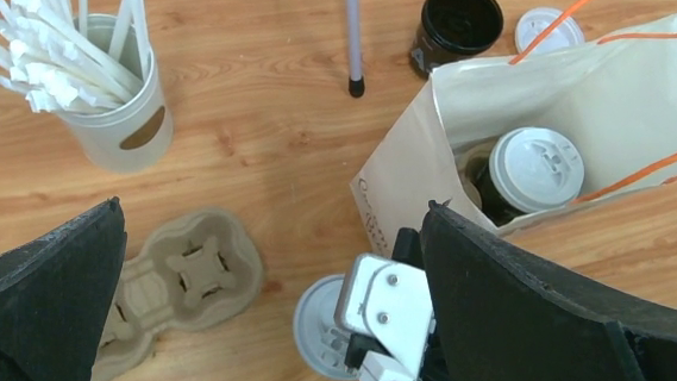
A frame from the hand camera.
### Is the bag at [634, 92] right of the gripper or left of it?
Going by the photo, right.

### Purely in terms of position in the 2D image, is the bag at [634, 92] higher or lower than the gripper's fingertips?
The bag at [634, 92] is higher in the 2D image.

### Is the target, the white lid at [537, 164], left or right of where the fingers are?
Right, that's it.

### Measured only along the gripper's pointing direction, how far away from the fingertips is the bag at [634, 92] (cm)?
Roughly 22.5 cm ahead of the tips.

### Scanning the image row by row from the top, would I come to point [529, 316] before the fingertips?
No.

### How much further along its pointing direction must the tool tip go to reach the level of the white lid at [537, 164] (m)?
Around 0.223 m forward.

